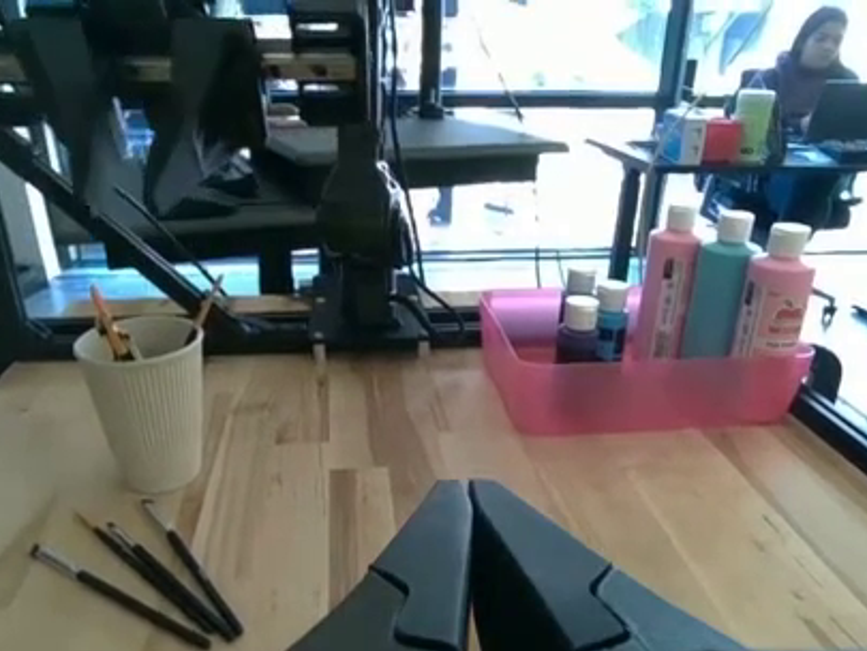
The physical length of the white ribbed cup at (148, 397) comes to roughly 126 mm.
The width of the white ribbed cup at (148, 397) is 70 mm.
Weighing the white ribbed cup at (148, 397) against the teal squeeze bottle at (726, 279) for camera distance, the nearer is the white ribbed cup.
